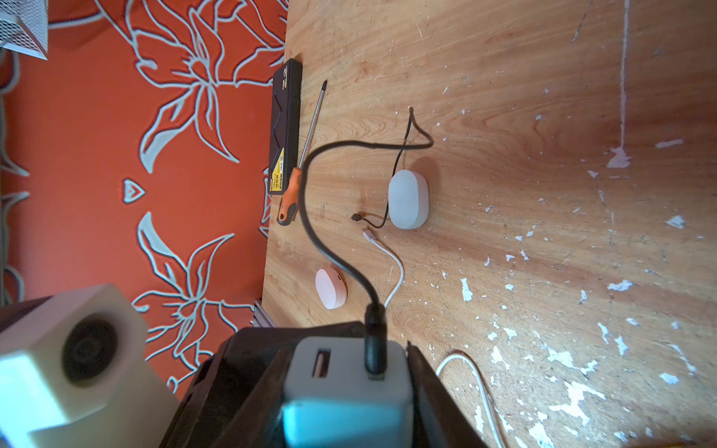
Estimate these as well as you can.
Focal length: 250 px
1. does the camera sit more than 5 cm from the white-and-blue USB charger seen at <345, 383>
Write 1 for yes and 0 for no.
1
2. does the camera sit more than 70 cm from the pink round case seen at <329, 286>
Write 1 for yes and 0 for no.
0
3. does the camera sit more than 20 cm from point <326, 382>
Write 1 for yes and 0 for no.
0
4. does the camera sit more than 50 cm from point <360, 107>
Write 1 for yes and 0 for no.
0
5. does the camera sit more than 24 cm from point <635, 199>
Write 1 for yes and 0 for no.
0
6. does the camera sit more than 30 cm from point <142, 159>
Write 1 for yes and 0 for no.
1
